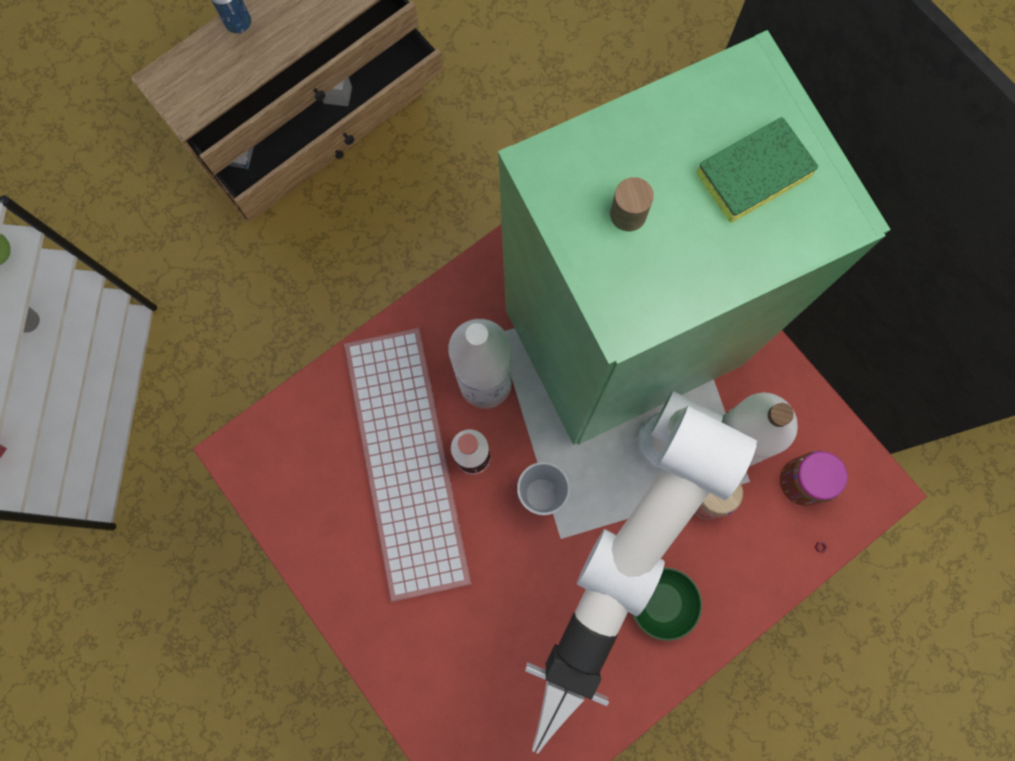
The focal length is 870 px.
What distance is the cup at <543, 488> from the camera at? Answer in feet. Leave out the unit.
4.7
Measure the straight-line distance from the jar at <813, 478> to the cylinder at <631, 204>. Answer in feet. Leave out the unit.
2.2
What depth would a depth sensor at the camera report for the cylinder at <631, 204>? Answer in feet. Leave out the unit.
2.8
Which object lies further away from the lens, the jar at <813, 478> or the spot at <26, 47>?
spot at <26, 47>
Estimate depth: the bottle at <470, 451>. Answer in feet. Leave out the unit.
4.2
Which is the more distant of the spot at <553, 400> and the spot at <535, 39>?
spot at <535, 39>
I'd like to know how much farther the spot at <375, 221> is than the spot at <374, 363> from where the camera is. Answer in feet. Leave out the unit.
3.5
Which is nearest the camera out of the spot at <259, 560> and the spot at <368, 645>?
spot at <368, 645>
